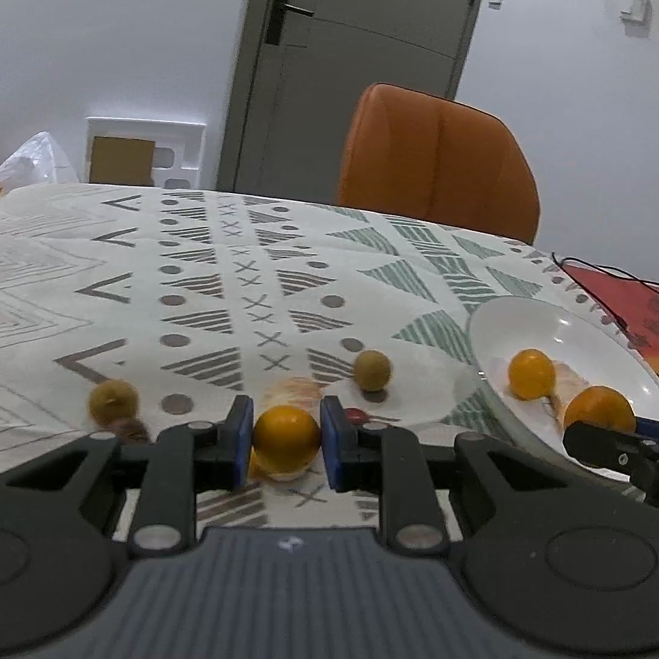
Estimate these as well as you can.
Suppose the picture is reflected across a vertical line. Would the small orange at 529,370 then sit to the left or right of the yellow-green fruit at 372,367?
Left
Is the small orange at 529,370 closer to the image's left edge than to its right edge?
No
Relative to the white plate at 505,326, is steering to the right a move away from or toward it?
Toward
